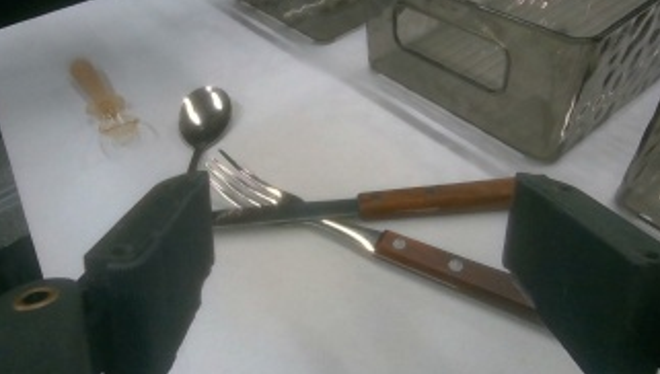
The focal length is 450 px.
Q: Checking: how far is the spot at pixel (181, 366) from my camera right now?
A: roughly 19 centimeters
Q: Depth estimate for the spot at pixel (482, 142), please.
A: roughly 26 centimeters
Q: What's the distance from my viewpoint to the spot at pixel (523, 163)?
A: roughly 25 centimeters
Q: How much distance separates the camera from the spot at pixel (120, 208)?
A: roughly 26 centimeters
Q: distance from camera to the spot at pixel (264, 23)?
A: roughly 40 centimeters
Q: What's the camera depth reading for the spot at pixel (354, 270)?
A: roughly 21 centimeters
Q: What's the depth of the spot at pixel (587, 54) in this frame?
A: roughly 20 centimeters
Q: Quick check: how far is the spot at pixel (264, 23) from the spot at pixel (587, 54)?
A: roughly 28 centimeters
